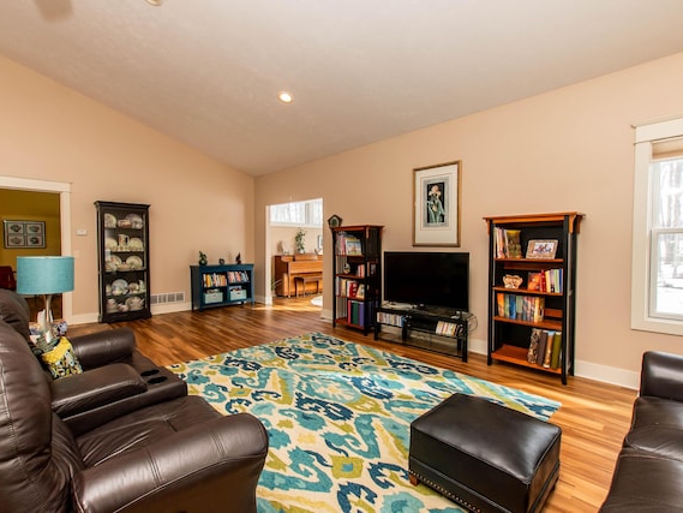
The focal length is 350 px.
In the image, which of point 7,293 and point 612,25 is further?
point 612,25

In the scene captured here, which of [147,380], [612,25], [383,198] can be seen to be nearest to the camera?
[147,380]

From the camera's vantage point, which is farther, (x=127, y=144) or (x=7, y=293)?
(x=127, y=144)

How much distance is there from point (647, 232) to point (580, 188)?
0.64 metres

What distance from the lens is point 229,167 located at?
7.03 metres

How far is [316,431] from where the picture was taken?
2.35 metres

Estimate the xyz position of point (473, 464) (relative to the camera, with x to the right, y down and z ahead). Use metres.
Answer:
(0.60, 0.95, 1.60)

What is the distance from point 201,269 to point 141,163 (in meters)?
2.07

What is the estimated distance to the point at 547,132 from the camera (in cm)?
345

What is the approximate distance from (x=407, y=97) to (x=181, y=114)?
342cm

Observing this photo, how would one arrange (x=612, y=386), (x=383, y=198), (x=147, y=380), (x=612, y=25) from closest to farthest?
(x=147, y=380), (x=612, y=25), (x=612, y=386), (x=383, y=198)

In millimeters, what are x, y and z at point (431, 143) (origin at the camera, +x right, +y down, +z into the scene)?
(1113, -1404, 4353)

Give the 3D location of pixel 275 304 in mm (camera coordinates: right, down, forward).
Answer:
(-1389, 1002, 7215)

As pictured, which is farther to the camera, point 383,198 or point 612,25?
point 383,198

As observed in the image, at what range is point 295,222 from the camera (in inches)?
361

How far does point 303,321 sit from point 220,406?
2.95m

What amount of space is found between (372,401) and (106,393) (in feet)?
6.08

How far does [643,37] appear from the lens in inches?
105

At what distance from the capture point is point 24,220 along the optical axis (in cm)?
735

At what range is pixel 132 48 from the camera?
12.3 ft

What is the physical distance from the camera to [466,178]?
13.3ft

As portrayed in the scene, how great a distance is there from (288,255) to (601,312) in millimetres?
6673

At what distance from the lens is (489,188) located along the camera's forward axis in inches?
153
